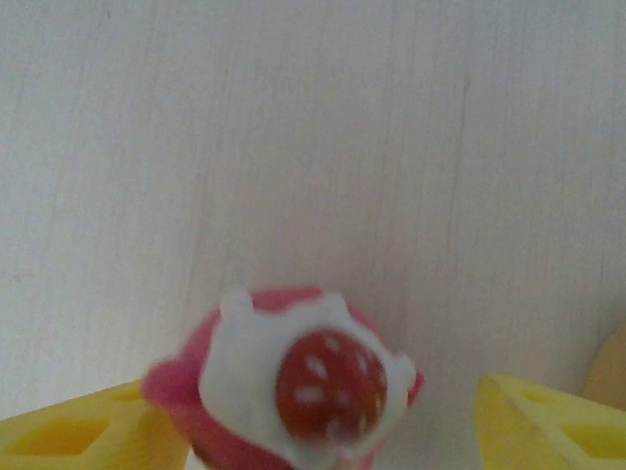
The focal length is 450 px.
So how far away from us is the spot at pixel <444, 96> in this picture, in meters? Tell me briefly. The camera is separated from the spot at pixel <444, 96> by 0.114m.
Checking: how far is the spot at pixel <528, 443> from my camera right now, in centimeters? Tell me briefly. The estimated depth of the spot at pixel <528, 443> from the camera is 6.9cm.
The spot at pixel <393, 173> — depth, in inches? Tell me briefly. In this image, the depth of the spot at pixel <393, 173> is roughly 4.4in.
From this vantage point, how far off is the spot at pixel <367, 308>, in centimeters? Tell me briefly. Along the camera's viewing axis, the spot at pixel <367, 308> is 10.8cm out.
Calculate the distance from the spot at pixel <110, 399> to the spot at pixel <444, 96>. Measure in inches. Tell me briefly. The Euclidean distance from the spot at pixel <110, 399> to the spot at pixel <444, 96> measures 4.0in.
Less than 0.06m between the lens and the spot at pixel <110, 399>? no
